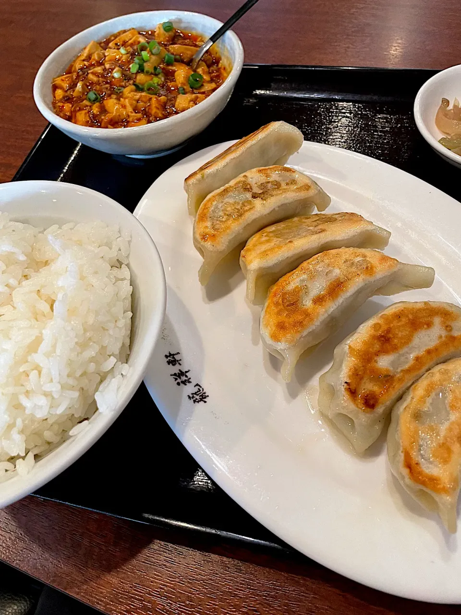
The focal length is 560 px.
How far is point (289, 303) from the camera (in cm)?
27.0
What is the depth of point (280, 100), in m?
0.39
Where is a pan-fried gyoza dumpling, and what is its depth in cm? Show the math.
Location: (329, 297)
Edge pixels: (261, 335), (430, 267)
Apparent size = √((430 − 261)² + (335 − 267)²) = 182 px
True size ≈ 8.8 cm
Depth = focal length × true size / apparent size = 560 × 8.8 / 182 = 27.1 cm
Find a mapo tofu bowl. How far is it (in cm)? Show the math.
Location: (139, 82)
Edge pixels: (35, 103), (242, 60)
Apparent size = √((242 − 35)² + (103 − 60)²) = 211 px
True size ≈ 13.5 cm
Depth = focal length × true size / apparent size = 560 × 13.5 / 211 = 35.8 cm
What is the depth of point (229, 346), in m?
0.29
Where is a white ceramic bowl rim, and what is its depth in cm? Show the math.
Location: (146, 127)
Edge pixels: (35, 101), (241, 48)
Apparent size = √((241 − 35)² + (101 − 48)²) = 213 px
True size ≈ 13.0 cm
Depth = focal length × true size / apparent size = 560 × 13.0 / 213 = 34.2 cm
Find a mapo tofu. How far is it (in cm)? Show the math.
Location: (136, 78)
Edge pixels: (54, 98), (221, 59)
Apparent size = √((221 − 54)² + (98 − 59)²) = 171 px
True size ≈ 11.1 cm
Depth = focal length × true size / apparent size = 560 × 11.1 / 171 = 36.4 cm
